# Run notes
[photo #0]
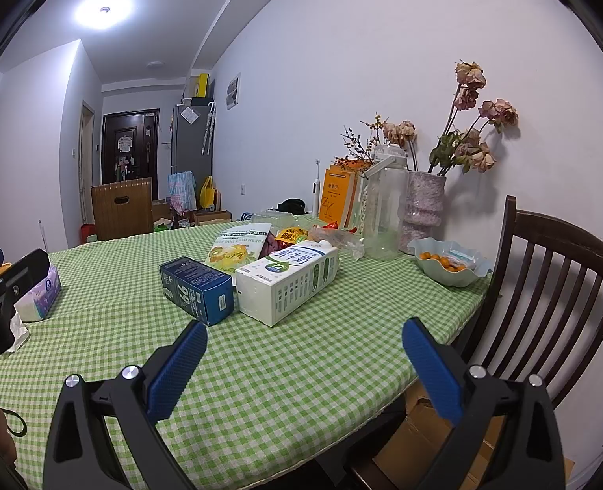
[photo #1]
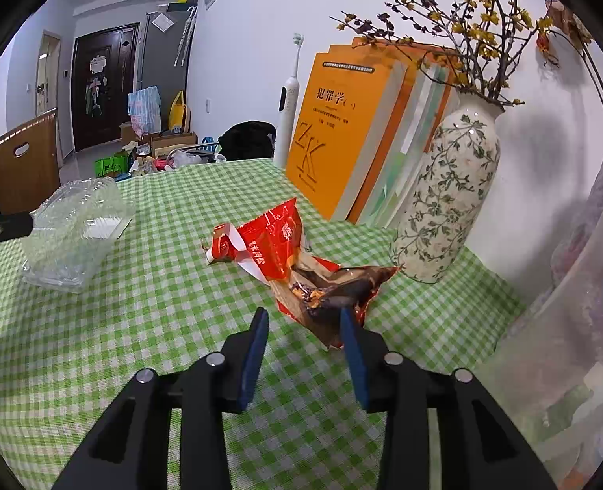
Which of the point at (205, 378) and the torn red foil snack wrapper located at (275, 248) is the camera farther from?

torn red foil snack wrapper located at (275, 248)

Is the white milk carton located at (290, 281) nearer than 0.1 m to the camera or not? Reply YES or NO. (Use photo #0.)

NO.

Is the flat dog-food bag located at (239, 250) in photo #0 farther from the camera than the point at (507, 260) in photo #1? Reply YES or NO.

YES.

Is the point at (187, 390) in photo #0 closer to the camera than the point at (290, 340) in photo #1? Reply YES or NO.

NO.

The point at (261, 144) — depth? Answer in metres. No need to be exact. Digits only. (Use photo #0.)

1.67

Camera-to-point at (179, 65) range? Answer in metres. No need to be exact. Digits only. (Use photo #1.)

1.75

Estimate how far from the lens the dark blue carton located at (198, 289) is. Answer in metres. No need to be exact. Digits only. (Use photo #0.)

0.30

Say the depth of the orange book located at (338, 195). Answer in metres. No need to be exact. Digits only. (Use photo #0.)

0.89

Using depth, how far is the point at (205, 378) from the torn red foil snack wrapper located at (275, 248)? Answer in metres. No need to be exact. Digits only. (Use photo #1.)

0.13

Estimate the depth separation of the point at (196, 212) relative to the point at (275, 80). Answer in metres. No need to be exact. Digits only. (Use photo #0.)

1.18

